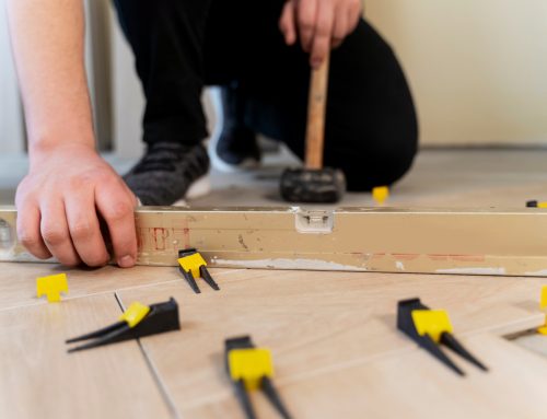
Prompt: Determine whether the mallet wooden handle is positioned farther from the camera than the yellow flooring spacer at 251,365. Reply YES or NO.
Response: YES

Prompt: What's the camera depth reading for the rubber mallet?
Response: 1.42 meters

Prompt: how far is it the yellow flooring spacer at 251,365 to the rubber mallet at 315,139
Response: 0.74 meters

